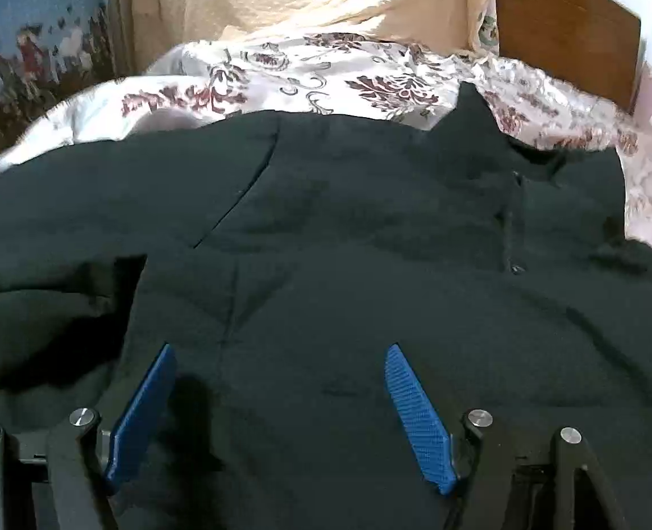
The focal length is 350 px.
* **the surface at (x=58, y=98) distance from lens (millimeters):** 615
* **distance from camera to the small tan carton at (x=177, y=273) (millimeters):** Not in the image.
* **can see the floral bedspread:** True.
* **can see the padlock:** False.
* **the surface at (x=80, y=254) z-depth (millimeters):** 144
